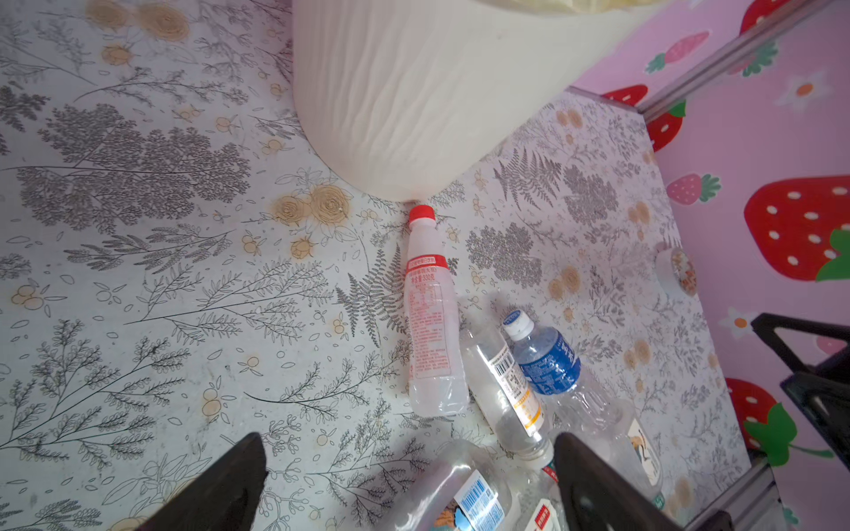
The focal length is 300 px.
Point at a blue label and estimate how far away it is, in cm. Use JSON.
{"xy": [553, 373], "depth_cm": 32.9}
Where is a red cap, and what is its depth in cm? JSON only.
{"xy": [423, 211], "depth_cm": 33.4}
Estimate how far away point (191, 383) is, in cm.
23.9
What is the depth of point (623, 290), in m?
0.509
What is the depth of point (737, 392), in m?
0.616
